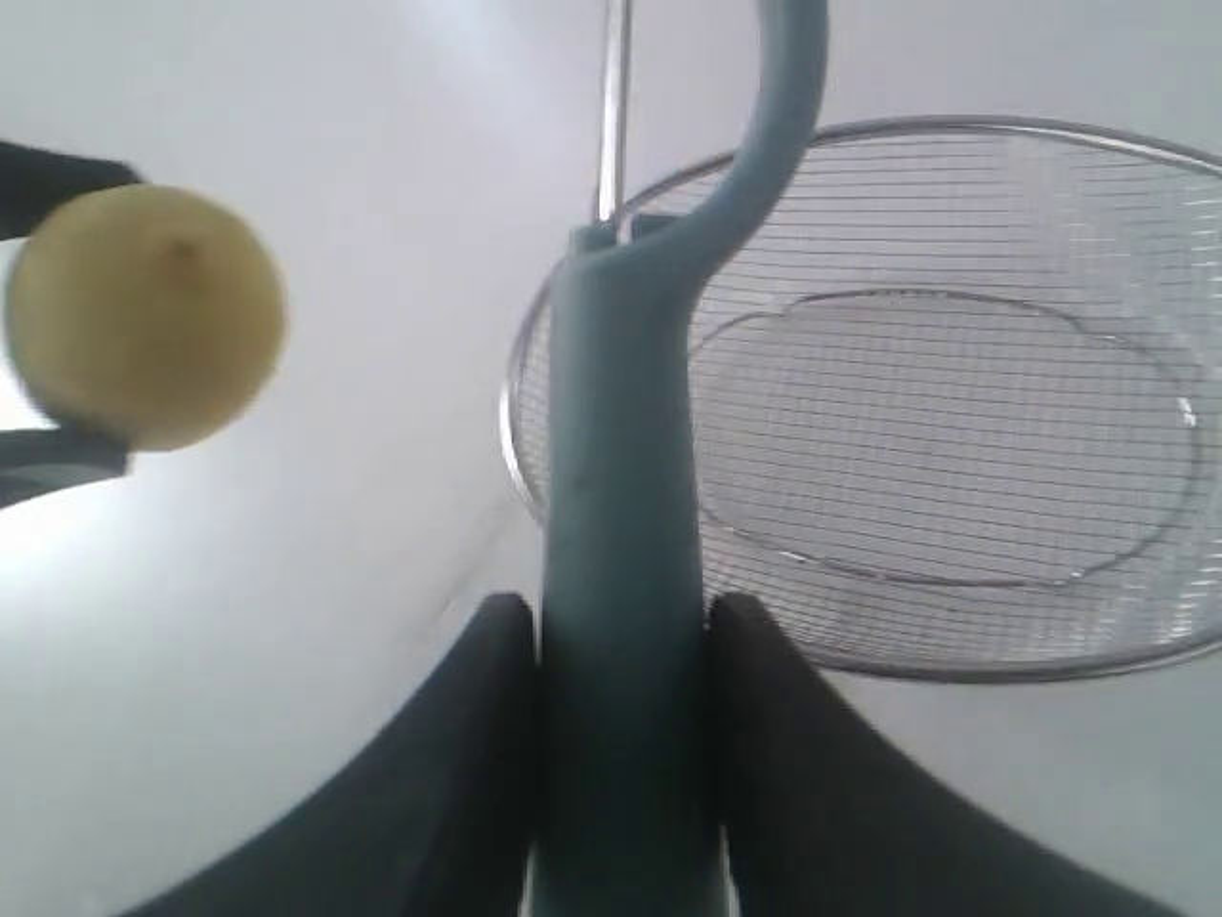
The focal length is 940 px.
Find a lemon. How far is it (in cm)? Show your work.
Location: (144, 316)
Edge pixels: (96, 428), (195, 194)
Size in the image = √((195 - 96)² + (428 - 194)²) = 254 px
Real size ≈ 5.6 cm
Distance = focal length · real size / size in the image = 940 · 5.6 / 254 = 20.7 cm
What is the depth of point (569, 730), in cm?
8.4
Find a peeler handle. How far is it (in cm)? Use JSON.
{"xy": [621, 574], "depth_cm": 10.4}
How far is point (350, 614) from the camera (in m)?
0.466
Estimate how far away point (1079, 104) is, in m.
0.425
